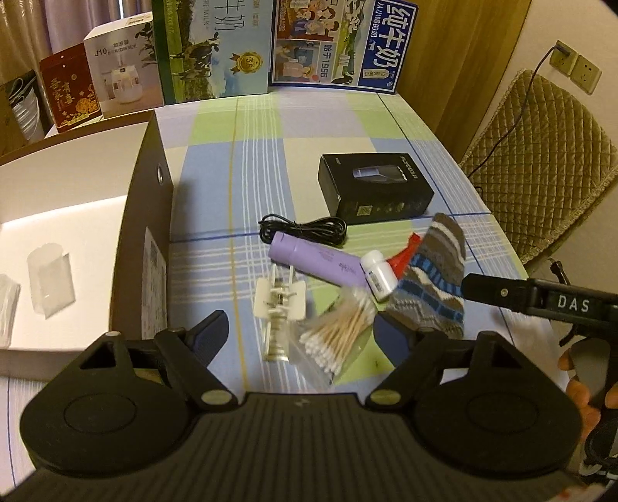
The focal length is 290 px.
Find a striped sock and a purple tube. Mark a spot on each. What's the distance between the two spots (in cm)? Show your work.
Striped sock: at (425, 299), depth ≈ 24.8 cm
Purple tube: at (338, 267), depth ≈ 28.4 cm
Difference across the image ≈ 8.4 cm
Depth difference = 28.4 - 24.8 = 3.6 cm
Total distance = sqrt(difference across the image^2 + depth difference^2) = sqrt(8.4^2 + 3.6^2) = 9.1 cm
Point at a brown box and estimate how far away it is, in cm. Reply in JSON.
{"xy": [93, 189], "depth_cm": 29.7}
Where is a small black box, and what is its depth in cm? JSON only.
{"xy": [363, 187], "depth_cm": 31.3}
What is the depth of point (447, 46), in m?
0.562
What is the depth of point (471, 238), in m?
0.349
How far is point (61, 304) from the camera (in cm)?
22.7
